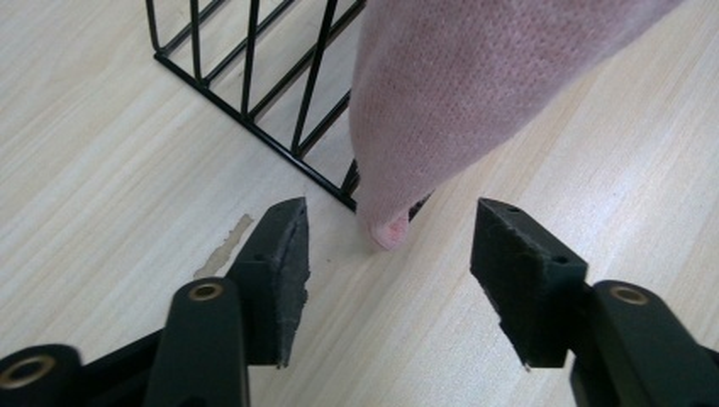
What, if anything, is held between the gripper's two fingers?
The gripper is open and isn't holding anything.
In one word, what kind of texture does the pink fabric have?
Knitted
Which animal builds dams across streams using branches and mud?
The beaver
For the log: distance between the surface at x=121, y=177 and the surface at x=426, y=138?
It comes to 16.6 centimetres.
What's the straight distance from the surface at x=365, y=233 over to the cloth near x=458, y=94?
I get 8.6 centimetres.
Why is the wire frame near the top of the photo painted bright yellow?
The wire frame is actually black, not yellow.
